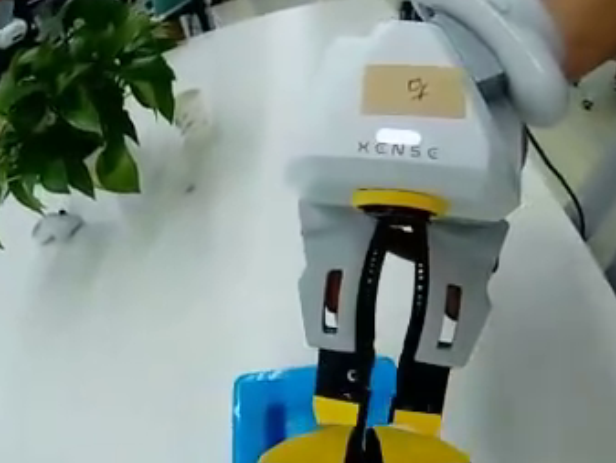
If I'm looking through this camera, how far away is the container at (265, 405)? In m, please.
0.30 metres

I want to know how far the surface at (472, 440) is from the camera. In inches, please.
10 inches

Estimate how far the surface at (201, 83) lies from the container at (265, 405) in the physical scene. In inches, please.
34 inches

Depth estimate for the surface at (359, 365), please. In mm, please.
155 millimetres

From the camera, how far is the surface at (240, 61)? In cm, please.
100 centimetres

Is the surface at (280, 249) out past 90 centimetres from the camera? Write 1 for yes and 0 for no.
0

